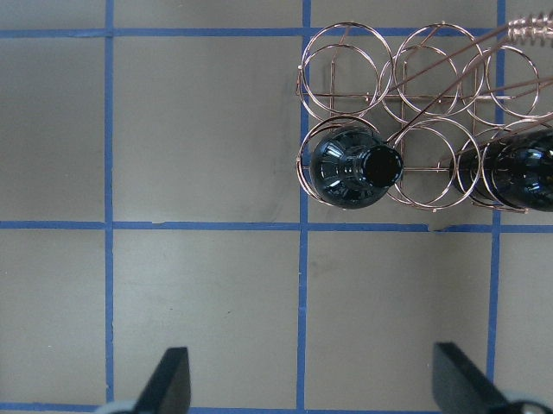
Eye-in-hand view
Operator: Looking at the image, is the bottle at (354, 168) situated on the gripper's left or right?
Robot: right
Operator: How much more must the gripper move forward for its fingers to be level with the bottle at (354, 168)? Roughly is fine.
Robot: ~0.10 meters
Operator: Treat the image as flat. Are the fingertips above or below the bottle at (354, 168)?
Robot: below
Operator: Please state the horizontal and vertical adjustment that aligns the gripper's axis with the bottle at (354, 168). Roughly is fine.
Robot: right: 0.04 meters, then up: 0.07 meters
